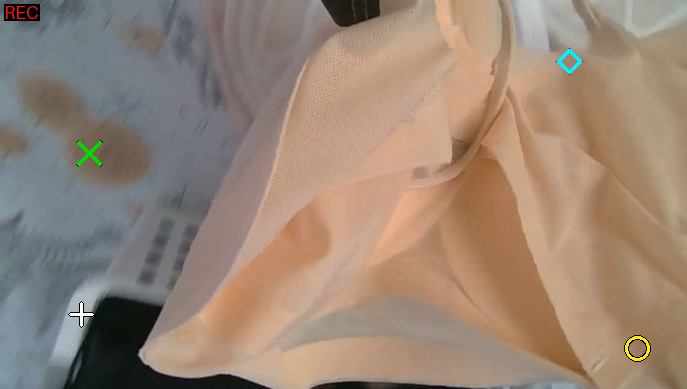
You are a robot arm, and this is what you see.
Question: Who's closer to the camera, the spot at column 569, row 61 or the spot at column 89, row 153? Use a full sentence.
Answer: Between the spot at column 569, row 61 and the spot at column 89, row 153, the one closer to the camera is the spot at column 569, row 61.

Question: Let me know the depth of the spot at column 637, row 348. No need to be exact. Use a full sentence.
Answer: The spot at column 637, row 348 is at a depth of 14 cm.

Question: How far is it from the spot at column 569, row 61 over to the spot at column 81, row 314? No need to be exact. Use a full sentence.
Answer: The Euclidean distance from the spot at column 569, row 61 to the spot at column 81, row 314 measures 26 cm.

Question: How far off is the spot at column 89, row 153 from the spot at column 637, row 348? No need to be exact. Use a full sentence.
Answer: Measured in 3D, the distance from the spot at column 637, row 348 to the spot at column 89, row 153 is 30 cm.

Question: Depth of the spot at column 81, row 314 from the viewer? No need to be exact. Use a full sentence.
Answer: From the lens, the spot at column 81, row 314 is about 25 cm away.

